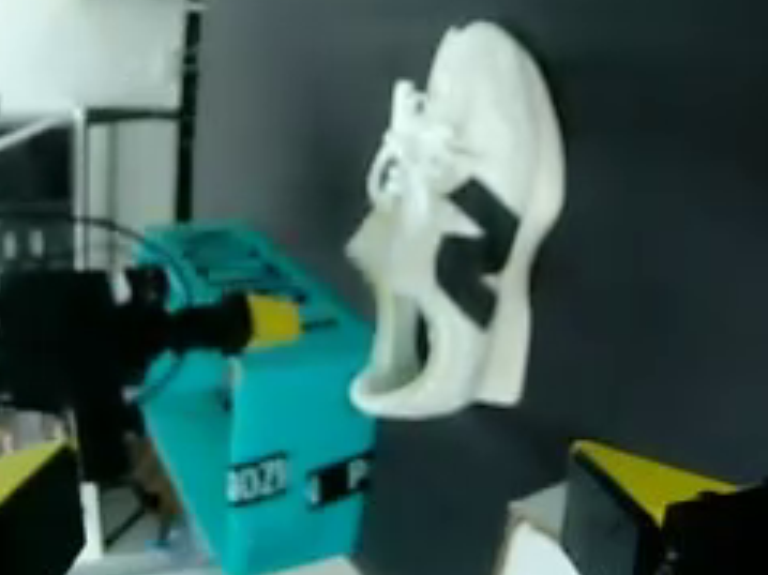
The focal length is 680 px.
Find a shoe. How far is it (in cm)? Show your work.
Pixel: (470, 165)
Endpoints: (414, 414), (499, 29)
Apparent size = sqrt((499 - 414)^2 + (414 - 29)^2) = 394 px
Actual size: about 27.5 cm
Distance from the camera = focal length * actual size / apparent size = 680 * 27.5 / 394 = 47.5 cm
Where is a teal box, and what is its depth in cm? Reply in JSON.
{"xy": [265, 438], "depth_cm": 60.6}
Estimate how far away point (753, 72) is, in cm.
31.9
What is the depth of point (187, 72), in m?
3.385
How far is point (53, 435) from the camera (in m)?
3.293
